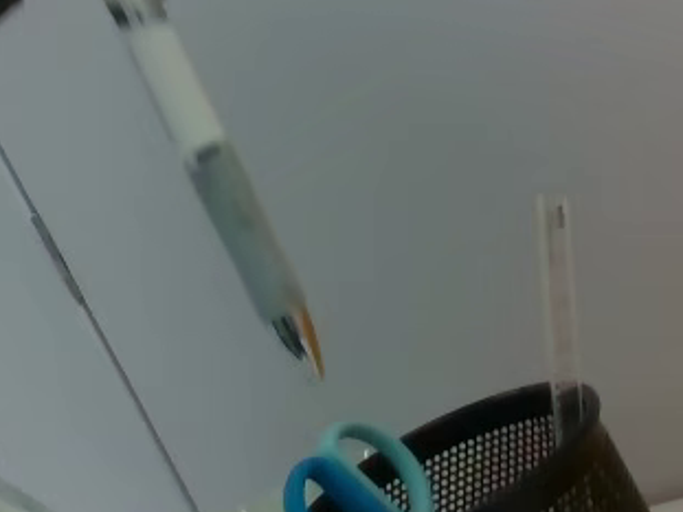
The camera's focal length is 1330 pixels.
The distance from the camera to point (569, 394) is 318 mm.
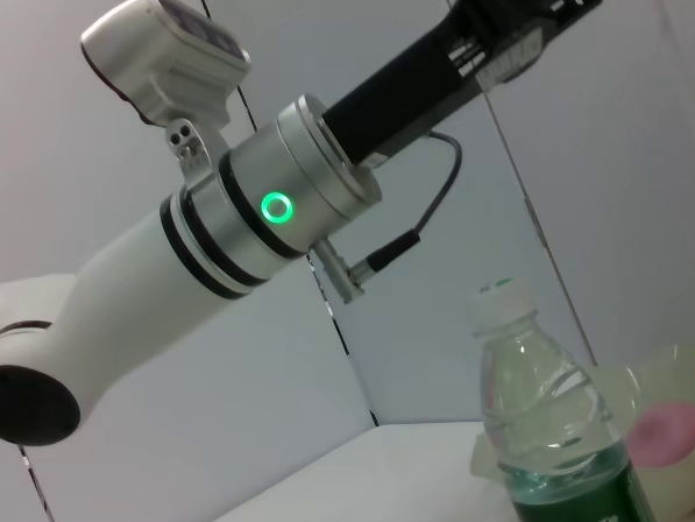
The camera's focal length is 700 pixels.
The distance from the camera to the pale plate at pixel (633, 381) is 565 mm.
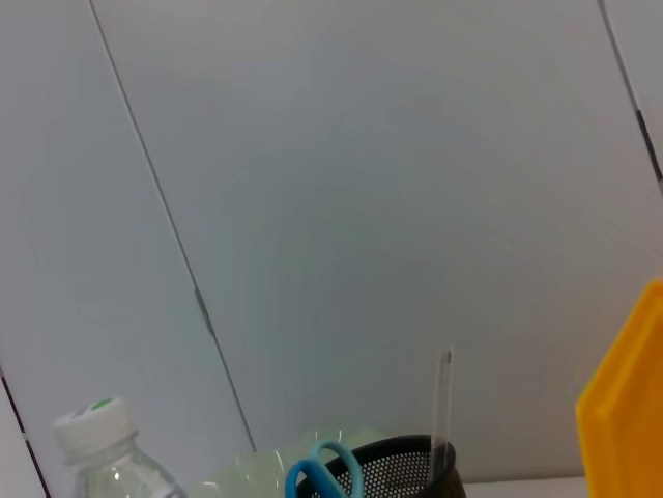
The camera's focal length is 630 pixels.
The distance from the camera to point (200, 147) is 554 mm.
